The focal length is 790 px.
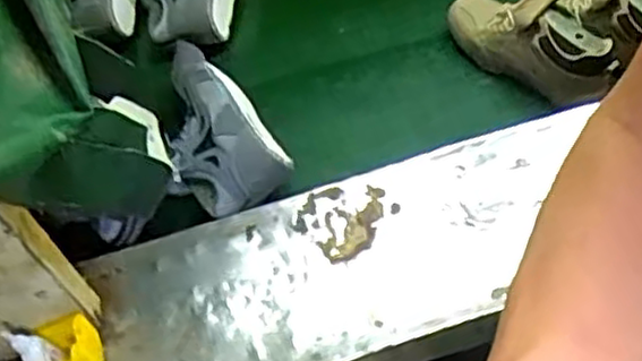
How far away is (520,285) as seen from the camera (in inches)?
15.31

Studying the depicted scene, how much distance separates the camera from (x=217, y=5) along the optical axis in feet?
3.818

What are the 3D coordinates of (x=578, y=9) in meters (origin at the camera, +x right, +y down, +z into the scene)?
(0.341, -0.228, 1.008)

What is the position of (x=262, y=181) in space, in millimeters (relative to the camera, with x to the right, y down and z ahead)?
(-69, 1, 970)

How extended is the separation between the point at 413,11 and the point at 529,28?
333mm

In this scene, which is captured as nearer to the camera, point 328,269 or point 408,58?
point 328,269

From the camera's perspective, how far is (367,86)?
1115mm

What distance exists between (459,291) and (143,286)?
35.1 cm

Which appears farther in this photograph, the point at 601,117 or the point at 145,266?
the point at 145,266

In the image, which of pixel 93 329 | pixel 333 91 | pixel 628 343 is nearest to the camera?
pixel 628 343

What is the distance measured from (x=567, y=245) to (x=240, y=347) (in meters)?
0.531

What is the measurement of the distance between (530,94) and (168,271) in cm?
52.8

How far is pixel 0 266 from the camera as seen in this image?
773 mm

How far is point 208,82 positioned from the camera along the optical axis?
104.3 centimetres

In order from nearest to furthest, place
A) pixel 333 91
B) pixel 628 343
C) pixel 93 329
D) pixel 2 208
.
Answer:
pixel 628 343, pixel 2 208, pixel 93 329, pixel 333 91

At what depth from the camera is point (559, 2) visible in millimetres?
1007

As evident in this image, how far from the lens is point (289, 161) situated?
0.970m

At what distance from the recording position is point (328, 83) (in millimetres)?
1126

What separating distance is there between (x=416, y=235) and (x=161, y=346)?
0.978 ft

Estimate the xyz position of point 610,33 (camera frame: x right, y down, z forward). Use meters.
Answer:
(0.379, -0.193, 0.990)

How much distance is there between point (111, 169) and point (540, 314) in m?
0.666

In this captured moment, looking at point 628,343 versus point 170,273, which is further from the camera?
point 170,273

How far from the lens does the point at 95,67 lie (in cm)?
105.0
